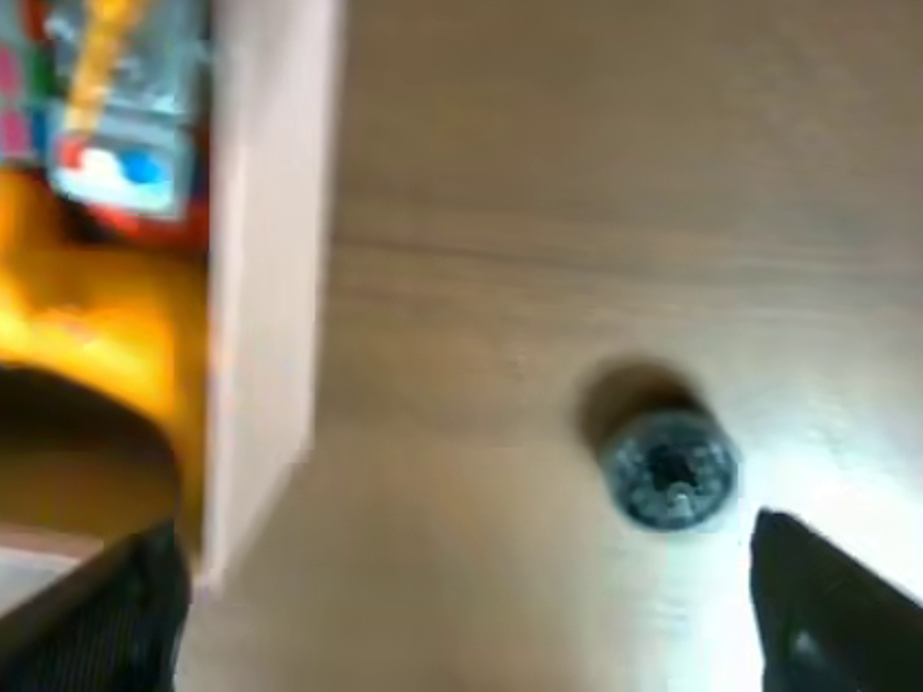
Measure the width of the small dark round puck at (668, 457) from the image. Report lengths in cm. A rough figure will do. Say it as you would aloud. five centimetres
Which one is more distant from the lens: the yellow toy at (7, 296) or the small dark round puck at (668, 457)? the small dark round puck
